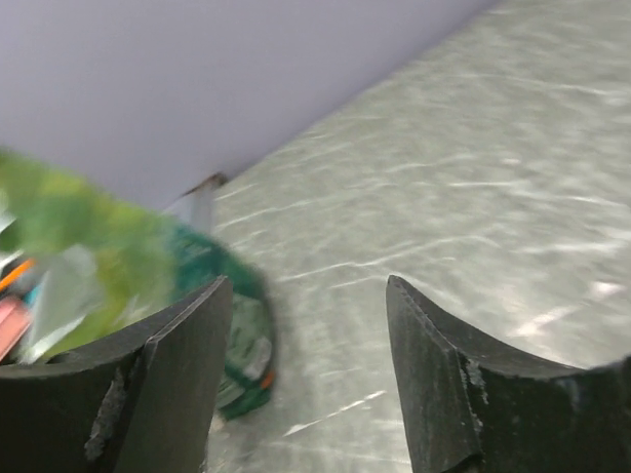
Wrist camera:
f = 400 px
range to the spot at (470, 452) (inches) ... 2.6
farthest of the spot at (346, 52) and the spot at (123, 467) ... spot at (346, 52)
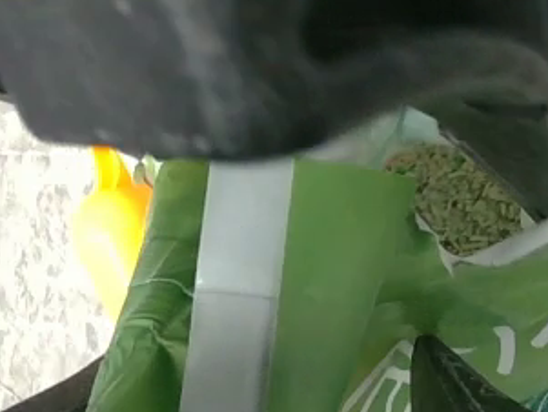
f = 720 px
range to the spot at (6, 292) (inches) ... 22.4
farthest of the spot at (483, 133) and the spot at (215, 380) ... spot at (215, 380)
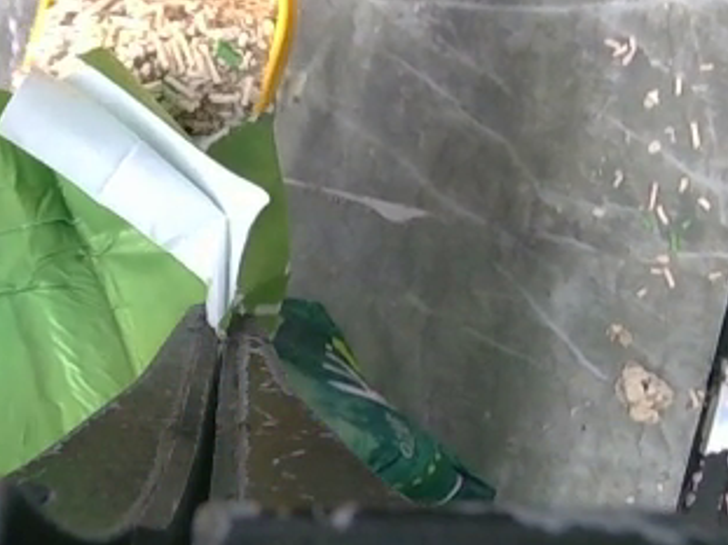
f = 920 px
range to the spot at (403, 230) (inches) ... 13.3
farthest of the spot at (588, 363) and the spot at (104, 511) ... spot at (588, 363)
